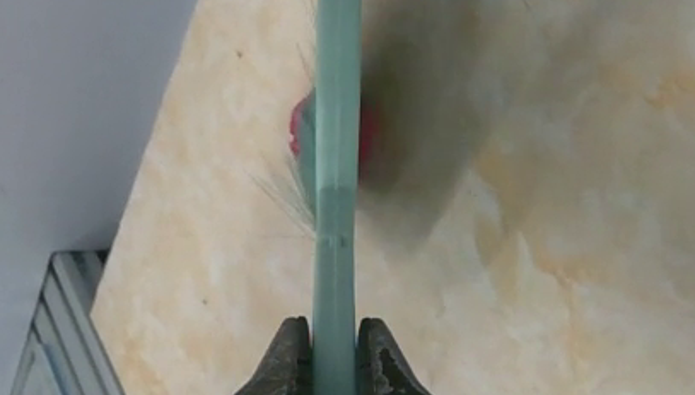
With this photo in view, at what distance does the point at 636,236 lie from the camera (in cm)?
19.5

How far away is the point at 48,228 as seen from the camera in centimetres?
48.5

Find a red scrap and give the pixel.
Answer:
[369, 134]

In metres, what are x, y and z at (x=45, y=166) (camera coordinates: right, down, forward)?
(-0.184, -0.018, 0.453)

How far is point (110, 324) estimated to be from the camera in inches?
17.61

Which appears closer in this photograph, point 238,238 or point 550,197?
point 550,197

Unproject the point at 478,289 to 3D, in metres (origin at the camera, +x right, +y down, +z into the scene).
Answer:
(0.042, 0.030, 0.235)

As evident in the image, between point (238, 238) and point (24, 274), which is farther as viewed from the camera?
point (24, 274)

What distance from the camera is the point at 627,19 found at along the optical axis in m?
0.20

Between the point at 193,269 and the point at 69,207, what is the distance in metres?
0.15

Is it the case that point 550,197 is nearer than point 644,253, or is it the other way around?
point 644,253

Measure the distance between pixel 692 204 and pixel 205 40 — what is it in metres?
0.25

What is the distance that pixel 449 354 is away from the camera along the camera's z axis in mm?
245

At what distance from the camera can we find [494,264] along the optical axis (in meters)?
0.23

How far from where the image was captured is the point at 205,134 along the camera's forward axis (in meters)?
0.36

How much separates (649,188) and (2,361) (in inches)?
19.73

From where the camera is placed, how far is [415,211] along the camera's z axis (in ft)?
0.84

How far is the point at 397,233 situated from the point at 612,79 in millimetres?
94
